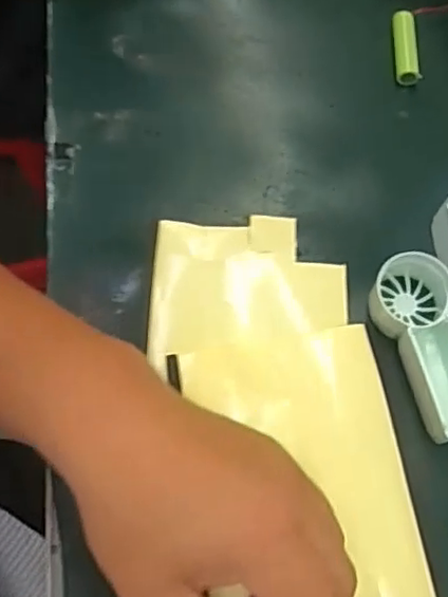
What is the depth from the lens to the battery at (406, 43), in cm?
42.8
